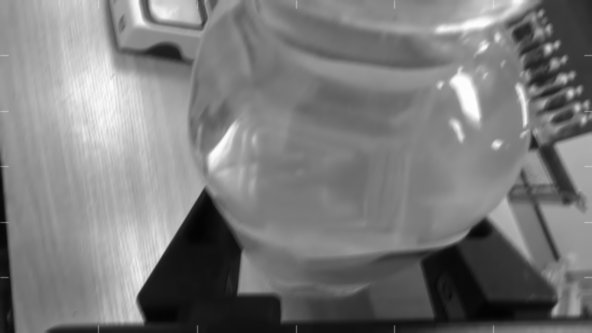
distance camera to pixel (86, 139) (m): 0.34
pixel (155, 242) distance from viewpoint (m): 0.36
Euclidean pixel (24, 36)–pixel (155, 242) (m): 0.27
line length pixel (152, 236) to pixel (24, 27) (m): 0.27
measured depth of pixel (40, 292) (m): 0.28
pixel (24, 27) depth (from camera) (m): 0.33
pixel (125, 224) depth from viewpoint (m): 0.34
